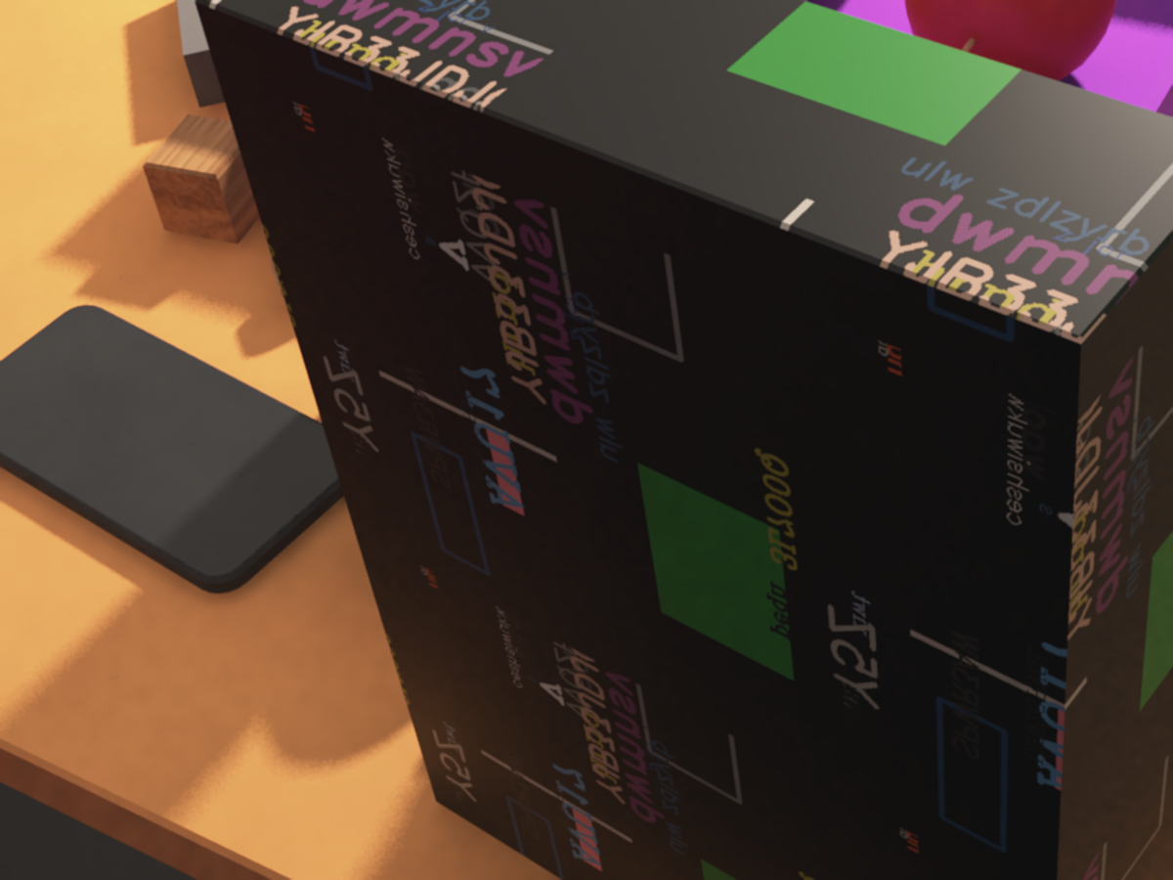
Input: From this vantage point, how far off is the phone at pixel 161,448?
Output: 755 millimetres
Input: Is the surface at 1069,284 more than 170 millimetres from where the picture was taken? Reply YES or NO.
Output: YES
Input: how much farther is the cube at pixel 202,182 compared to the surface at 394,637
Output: 247 millimetres
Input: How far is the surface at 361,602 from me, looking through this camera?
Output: 701 millimetres
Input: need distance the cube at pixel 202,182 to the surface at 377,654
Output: 238 millimetres
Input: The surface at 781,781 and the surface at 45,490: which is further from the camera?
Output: the surface at 45,490
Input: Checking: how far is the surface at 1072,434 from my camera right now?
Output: 349 millimetres
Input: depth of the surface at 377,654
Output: 684 millimetres
